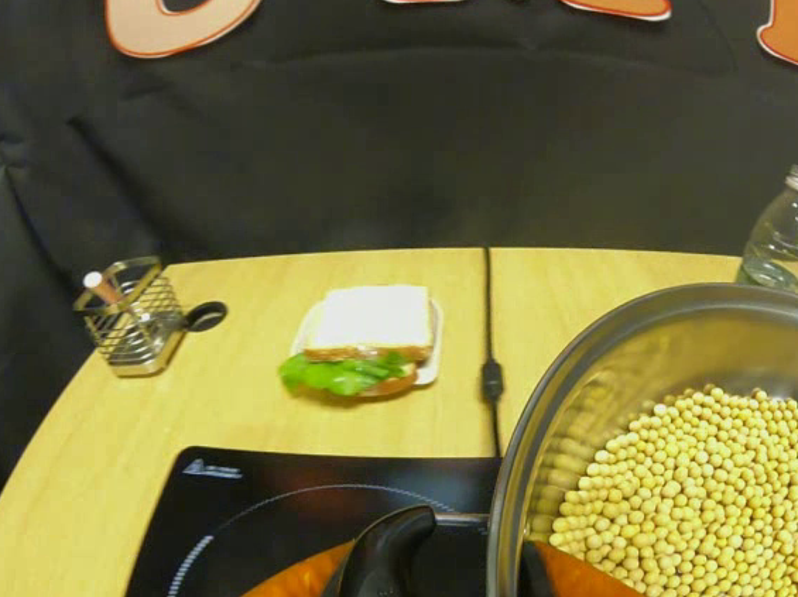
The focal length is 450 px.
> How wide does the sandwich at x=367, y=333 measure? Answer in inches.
4.5
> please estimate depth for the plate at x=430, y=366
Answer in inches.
15.5
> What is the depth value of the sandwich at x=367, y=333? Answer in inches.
15.0
